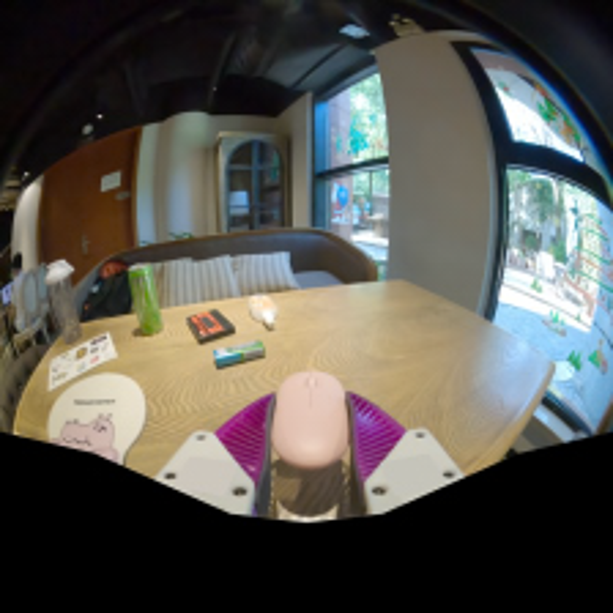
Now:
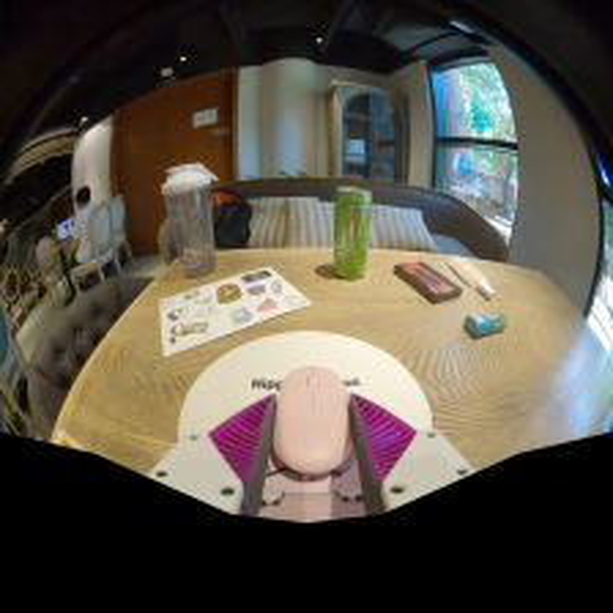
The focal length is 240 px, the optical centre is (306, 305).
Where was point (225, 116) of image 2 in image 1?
[127, 179]
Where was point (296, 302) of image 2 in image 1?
[109, 356]
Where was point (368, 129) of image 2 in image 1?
[250, 179]
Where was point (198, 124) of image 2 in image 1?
[105, 188]
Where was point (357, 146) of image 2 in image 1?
[240, 197]
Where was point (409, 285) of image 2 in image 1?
[190, 332]
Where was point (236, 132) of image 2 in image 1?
[135, 196]
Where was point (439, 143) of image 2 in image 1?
[318, 178]
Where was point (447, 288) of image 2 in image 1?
[217, 329]
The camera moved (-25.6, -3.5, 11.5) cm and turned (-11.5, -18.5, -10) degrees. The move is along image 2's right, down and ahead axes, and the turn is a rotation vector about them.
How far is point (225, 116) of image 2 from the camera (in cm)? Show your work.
Match in image 1: (127, 179)
Lens distortion: too large to triangulate
Depth by eye ~ 203.2 cm
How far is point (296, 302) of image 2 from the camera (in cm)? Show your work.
Match in image 1: (109, 356)
Lens distortion: too large to triangulate
Depth by eye ~ 34.9 cm
